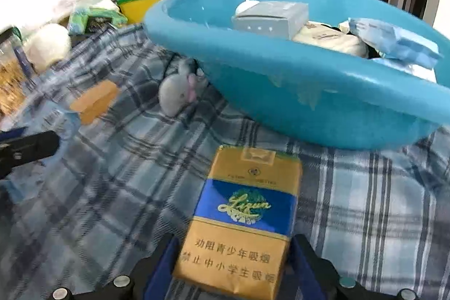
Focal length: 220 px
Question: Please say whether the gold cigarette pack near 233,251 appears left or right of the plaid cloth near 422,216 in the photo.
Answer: left

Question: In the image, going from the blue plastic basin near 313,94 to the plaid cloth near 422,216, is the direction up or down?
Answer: down

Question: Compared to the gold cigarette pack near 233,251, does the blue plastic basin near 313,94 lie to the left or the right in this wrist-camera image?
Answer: right

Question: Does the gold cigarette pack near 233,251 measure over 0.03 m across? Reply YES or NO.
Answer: YES

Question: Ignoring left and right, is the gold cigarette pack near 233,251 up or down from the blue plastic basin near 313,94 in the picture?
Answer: down

